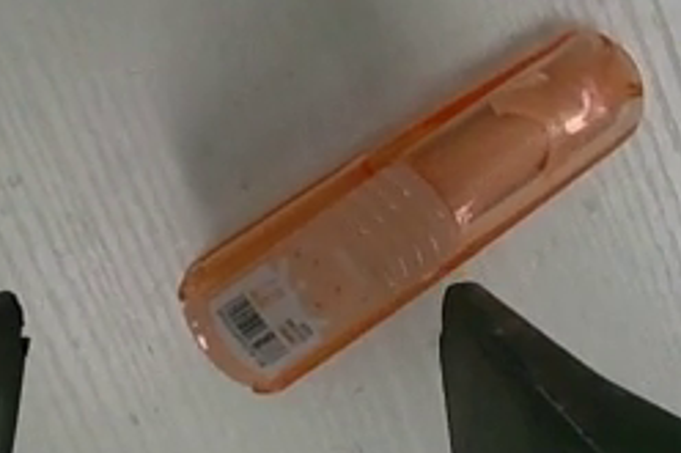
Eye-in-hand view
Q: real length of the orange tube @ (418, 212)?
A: 0.085m
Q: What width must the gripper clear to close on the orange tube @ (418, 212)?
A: 0.023m
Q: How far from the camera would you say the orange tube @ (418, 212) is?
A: 0.176m
